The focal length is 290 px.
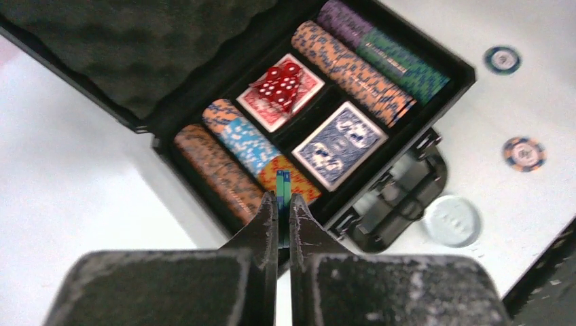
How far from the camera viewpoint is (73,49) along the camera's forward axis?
0.259 m

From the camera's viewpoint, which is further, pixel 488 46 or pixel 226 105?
pixel 488 46

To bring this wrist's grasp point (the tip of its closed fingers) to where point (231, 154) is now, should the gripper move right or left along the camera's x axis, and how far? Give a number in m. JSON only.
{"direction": "left", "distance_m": 0.068}

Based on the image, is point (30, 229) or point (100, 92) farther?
point (30, 229)

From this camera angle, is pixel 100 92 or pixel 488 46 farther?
pixel 488 46

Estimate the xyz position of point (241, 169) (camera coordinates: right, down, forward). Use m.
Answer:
(-0.057, 0.007, 0.339)

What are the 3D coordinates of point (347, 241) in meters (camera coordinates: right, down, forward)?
(0.062, 0.084, 0.316)

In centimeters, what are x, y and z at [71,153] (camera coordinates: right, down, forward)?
(-30.3, -1.3, 40.1)

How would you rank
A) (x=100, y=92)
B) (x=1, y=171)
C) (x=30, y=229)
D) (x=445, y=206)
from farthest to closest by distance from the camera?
1. (x=1, y=171)
2. (x=30, y=229)
3. (x=445, y=206)
4. (x=100, y=92)

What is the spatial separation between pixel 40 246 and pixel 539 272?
58.6 cm

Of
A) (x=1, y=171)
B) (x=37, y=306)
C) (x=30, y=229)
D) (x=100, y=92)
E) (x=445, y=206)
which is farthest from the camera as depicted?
(x=1, y=171)

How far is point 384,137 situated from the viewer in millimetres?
330

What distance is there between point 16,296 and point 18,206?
0.373 feet

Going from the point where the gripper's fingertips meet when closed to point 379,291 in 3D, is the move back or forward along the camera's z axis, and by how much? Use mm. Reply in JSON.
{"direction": "back", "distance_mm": 118}

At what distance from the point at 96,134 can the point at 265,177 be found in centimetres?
26.6

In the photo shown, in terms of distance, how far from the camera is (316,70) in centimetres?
37.0

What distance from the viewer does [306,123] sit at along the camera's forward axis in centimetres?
35.2

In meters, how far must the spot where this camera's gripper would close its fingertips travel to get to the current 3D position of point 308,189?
0.161

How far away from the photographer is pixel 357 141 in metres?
0.333

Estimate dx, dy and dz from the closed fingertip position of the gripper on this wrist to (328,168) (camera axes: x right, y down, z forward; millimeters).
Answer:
(44, -14, 179)

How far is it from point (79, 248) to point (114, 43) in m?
0.258

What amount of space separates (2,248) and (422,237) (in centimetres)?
52.4

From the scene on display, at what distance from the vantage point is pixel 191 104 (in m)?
0.341

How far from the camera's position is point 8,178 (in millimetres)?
402

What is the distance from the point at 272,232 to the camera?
0.305 ft

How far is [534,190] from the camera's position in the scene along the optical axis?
32.3 centimetres

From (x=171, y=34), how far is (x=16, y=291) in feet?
1.207
